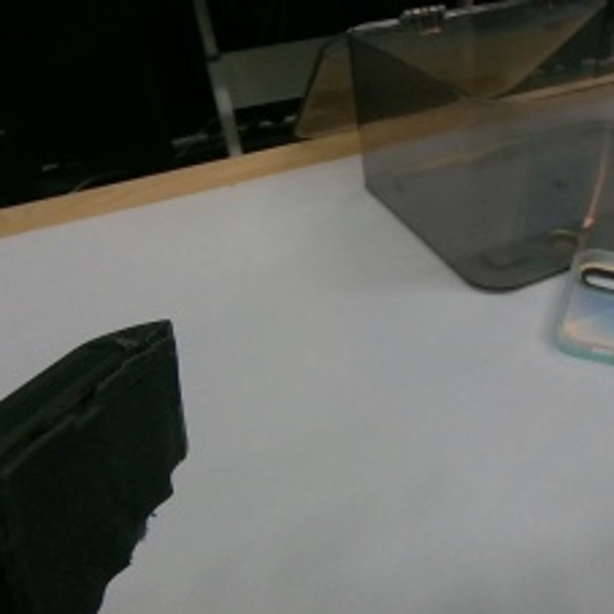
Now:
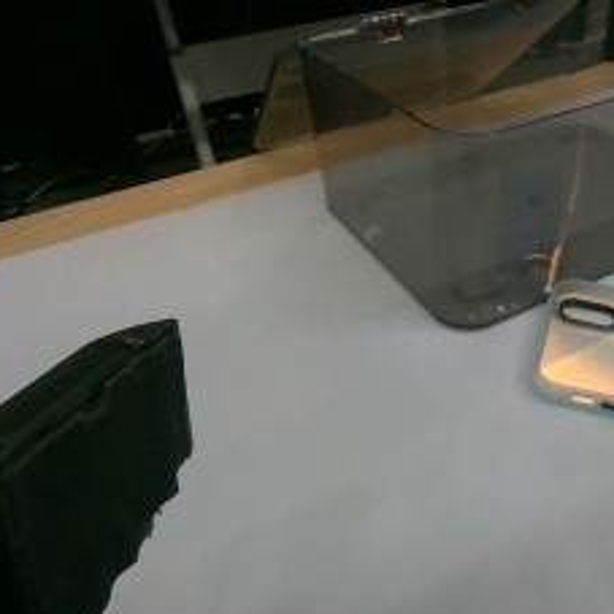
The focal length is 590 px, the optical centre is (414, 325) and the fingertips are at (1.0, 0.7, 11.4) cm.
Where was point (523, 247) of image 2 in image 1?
[549, 224]
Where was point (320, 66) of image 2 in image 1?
[366, 50]
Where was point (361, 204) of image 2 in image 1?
[397, 184]
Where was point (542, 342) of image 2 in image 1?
[565, 303]
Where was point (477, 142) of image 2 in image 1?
[511, 130]
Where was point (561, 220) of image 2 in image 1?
[587, 201]
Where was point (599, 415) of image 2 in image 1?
out of view
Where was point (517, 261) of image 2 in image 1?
[544, 235]
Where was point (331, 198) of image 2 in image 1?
[369, 179]
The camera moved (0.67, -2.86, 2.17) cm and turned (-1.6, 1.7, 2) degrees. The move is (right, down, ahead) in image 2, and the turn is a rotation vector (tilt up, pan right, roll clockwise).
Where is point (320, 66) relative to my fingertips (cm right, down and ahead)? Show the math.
Same point in image 1: (366, 50)
Lens distortion: small
Without the rotation = (366, 50) rotated by (1.6, -1.7, -2) degrees = (338, 31)
Parallax in y = 31 - 66 = -35 px
Pixels from centre = 31 - 325 = -294 px
Depth = (focal length × move down - pixels from centre × move ahead) / parallax = (590 × (-2.86) - (-294) × 2.17) / (-35) = (-1687.4 - (-637.98)) / (-35) = -1049.42 / (-35) = 30.0 cm
Right of the camera = (x - centre x) × depth / focal length = (320 - 414) × 30.0 / 590 = -4.8 cm
Down from the camera = (y - centre y) × depth / focal length = (66 - 325) × 30.0 / 590 = -13.2 cm
From the fingertips = (right, down, depth) - fingertips = (-4.8, -13.2, 30.0) - (1.0, 0.7, 11.4) = (-5.8, -13.9, 18.6) cm
If I closed now, would that point be between the fingertips? no
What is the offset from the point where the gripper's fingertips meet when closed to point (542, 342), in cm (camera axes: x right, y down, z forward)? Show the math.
Same point in image 1: (565, 303)
Lens distortion: small
Without the rotation = (565, 303) rotated by (1.6, -1.7, -2) degrees = (546, 282)
Parallax in y = 282 - 342 = -60 px
Pixels from centre = 282 - 325 = -43 px
Depth = (focal length × move down - pixels from centre × move ahead) / parallax = (590 × (-2.86) - (-43) × 2.17) / (-60) = (-1687.4 - (-93.31)) / (-60) = -1594.09 / (-60) = 26.6 cm
Right of the camera = (x - centre x) × depth / focal length = (542 - 414) × 26.6 / 590 = 5.8 cm
Down from the camera = (y - centre y) × depth / focal length = (342 - 325) × 26.6 / 590 = 0.8 cm
From the fingertips = (right, down, depth) - fingertips = (5.8, 0.8, 26.6) - (1.0, 0.7, 11.4) = (4.8, 0.1, 15.2) cm
If I closed now, would that point be between the fingertips? no
